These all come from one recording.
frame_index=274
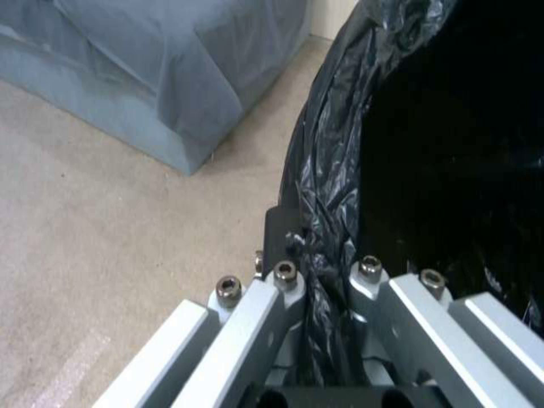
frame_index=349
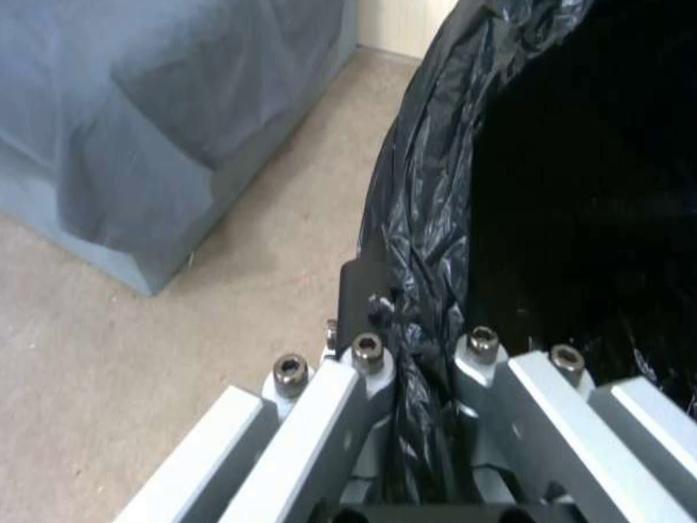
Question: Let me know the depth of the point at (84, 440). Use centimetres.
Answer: 48.5

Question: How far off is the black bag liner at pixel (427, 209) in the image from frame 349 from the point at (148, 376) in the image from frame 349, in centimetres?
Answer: 53.6

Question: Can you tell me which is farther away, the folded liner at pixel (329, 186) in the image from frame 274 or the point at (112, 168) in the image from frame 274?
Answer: point at (112, 168) in the image from frame 274

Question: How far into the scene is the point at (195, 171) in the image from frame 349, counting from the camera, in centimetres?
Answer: 47.1

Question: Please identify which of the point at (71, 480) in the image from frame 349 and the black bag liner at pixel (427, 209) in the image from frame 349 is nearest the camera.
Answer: black bag liner at pixel (427, 209) in the image from frame 349

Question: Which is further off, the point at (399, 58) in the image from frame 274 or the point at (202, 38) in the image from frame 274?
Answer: point at (202, 38) in the image from frame 274

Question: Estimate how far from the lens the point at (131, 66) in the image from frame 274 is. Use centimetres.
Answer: 56.9

